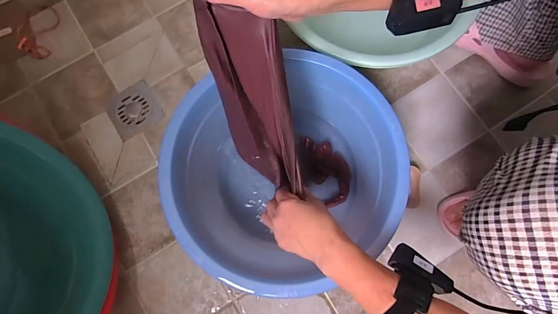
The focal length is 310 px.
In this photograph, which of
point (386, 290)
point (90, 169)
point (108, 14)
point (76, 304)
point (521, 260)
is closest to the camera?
point (521, 260)

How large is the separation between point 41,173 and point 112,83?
0.224 meters

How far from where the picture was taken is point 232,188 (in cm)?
59.7

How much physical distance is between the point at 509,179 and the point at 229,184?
44.4 cm

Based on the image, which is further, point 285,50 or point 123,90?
point 123,90

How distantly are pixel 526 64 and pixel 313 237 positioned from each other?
568 mm

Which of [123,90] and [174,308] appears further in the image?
[123,90]

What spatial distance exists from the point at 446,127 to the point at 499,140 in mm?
112

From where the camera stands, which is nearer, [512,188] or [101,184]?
[512,188]

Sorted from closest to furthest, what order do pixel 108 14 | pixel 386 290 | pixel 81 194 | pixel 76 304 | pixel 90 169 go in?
pixel 386 290
pixel 76 304
pixel 81 194
pixel 90 169
pixel 108 14

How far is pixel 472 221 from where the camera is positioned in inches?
11.01

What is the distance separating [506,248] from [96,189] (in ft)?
2.087

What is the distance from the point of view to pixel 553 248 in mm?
224

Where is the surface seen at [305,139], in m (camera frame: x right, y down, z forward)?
(0.051, -0.034, 0.583)

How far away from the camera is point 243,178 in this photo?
0.606 metres

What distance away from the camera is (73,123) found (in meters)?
0.635

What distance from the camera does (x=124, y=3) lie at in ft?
2.236

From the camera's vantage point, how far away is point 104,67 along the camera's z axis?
653 millimetres

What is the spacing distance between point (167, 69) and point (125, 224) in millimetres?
329

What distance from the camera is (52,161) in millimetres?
549

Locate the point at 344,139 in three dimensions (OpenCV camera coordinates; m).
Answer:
(0.123, -0.033, 0.578)

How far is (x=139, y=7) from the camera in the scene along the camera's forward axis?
679mm

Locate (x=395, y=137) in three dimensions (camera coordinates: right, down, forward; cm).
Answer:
(17.5, -2.9, 45.7)
